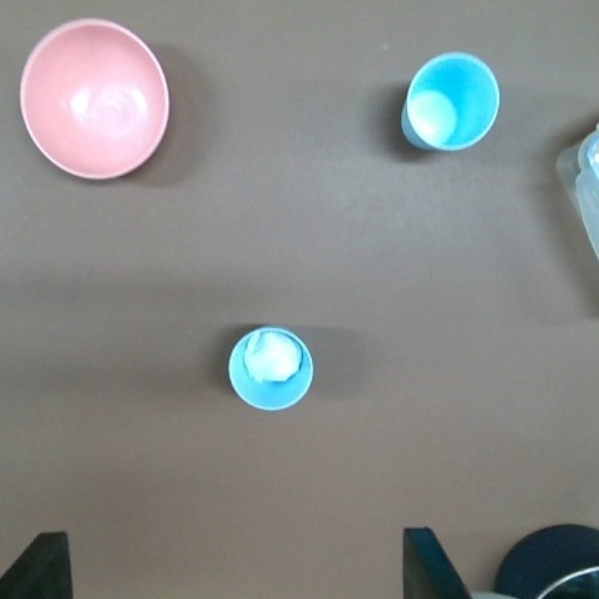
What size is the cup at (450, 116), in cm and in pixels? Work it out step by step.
Real size ≈ 8.4 cm
Edge pixels: (450, 53), (450, 150)
Size in pixels = 150 - 53 = 97 px
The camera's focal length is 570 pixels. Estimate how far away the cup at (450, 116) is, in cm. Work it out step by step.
Distance from the camera = focal length · real size / size in pixels = 570 · 8.4 / 97 = 49.4 cm
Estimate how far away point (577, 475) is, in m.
0.61
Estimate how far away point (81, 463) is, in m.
0.63
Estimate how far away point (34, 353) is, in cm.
60.7
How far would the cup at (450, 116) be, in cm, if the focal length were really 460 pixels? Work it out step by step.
Distance from the camera = focal length · real size / size in pixels = 460 · 8.4 / 97 = 39.8 cm
